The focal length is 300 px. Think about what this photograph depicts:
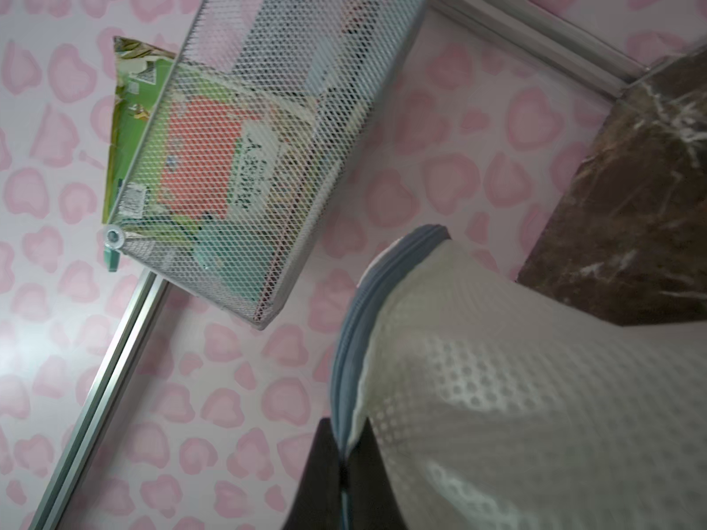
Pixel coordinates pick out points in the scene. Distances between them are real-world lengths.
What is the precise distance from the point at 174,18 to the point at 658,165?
543 millimetres

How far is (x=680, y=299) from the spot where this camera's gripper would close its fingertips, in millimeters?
215

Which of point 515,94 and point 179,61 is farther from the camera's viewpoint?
point 515,94

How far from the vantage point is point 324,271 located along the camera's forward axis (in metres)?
0.405

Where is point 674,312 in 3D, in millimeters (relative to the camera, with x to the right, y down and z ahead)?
(185, 26, 182)

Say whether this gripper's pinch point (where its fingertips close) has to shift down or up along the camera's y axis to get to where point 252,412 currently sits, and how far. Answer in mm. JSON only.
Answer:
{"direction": "down", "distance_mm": 148}

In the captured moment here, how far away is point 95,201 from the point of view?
15.66 inches

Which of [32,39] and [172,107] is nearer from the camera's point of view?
[172,107]

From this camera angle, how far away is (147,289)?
0.372 metres

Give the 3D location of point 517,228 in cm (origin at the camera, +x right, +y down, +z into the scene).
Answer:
(20.7, -4.4, 39.1)

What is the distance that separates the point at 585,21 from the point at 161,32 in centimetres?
50.5

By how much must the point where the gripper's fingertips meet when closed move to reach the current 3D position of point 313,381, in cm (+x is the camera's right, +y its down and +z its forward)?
(-5.3, 10.3, 32.1)

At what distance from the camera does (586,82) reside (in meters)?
0.357

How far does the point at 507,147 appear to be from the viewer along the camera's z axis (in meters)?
0.385

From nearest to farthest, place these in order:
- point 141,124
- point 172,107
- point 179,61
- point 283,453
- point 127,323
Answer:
point 179,61, point 172,107, point 141,124, point 127,323, point 283,453

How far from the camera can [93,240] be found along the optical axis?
40.2 centimetres

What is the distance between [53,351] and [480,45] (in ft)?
2.320

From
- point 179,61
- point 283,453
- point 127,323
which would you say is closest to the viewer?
point 179,61

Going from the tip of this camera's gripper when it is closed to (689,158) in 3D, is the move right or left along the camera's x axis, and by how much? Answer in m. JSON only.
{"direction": "right", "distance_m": 0.243}

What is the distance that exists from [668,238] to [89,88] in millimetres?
631

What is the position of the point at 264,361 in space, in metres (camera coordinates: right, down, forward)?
(-0.129, 0.128, 0.415)

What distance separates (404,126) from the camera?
386 mm

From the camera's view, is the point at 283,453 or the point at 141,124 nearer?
the point at 141,124

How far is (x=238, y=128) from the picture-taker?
315 mm

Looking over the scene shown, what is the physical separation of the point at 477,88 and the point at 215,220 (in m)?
0.349

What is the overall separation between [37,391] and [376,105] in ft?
1.987

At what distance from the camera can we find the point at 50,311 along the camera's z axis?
409 mm
